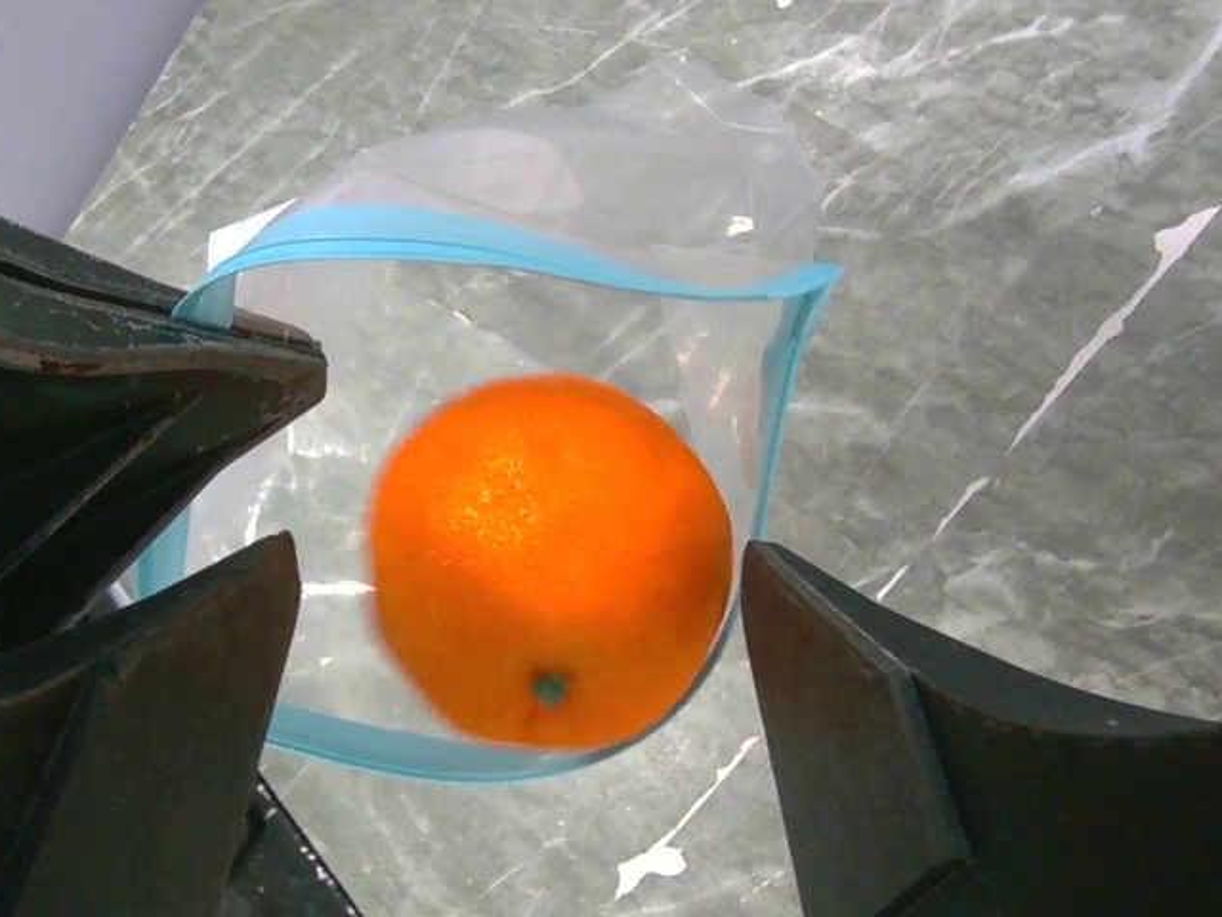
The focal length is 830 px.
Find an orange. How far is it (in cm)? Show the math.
Location: (552, 549)
Endpoints: (550, 375), (550, 747)
Span in the image = 747 - 375 = 372 px
Real span ≈ 6.8 cm
Distance from the camera = focal length × real span / span in the image = 830 × 6.8 / 372 = 15.2 cm
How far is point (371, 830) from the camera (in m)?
0.380
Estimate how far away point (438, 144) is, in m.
0.404
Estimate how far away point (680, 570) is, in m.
0.146
